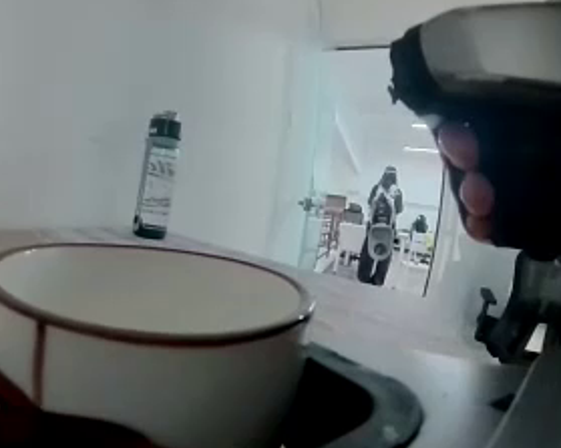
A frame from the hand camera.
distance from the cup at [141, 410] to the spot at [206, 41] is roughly 0.932 metres
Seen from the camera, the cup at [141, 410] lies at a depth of 0.064 metres.
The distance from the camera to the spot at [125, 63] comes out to 0.515 metres.
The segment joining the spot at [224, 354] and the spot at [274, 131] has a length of 1.396 metres.
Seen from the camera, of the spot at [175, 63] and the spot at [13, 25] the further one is the spot at [175, 63].
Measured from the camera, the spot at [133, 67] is 0.538 metres away.
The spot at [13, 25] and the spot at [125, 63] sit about 0.259 metres from each other.
